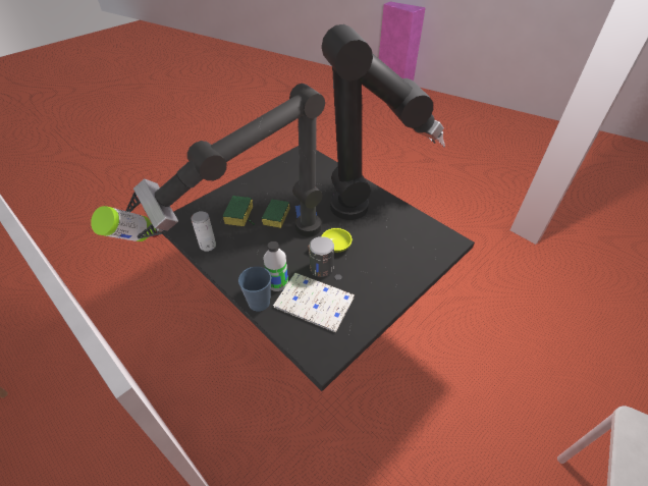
- For this image, is the camera closer to the cup located at <256, 282> or not, when compared with the sponge located at <275, 213>?
- yep
- between the bottle located at <276, 266> and the bowl located at <338, 238> which is further from camera
- the bowl
- How far is the spot at pixel <313, 252> from me, looking through this camera? Measure in feet.
- ~4.0 ft
- Along the viewing direction, how far away is the spot at pixel <300, 293>? Measure in feet.
- ~4.0 ft
